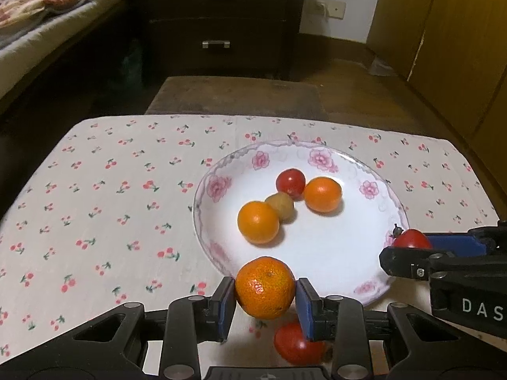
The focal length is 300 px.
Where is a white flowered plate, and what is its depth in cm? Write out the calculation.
Position in the image: (335, 249)
Edge pixels: (196, 192), (390, 235)
Size in pixels = √((390 − 196)² + (235 − 192)²) = 199 px
Actual size ≈ 17.8 cm
Distance from the camera = focal length × actual size / size in pixels = 300 × 17.8 / 199 = 26.8 cm
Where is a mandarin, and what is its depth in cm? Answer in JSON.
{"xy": [265, 282], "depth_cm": 14.3}
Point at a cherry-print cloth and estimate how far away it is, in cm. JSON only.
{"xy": [98, 231], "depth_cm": 24.5}
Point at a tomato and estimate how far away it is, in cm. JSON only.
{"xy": [293, 347], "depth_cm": 18.1}
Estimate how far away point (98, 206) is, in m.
0.264
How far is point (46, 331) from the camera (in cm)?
17.5
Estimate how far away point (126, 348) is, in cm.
6.7
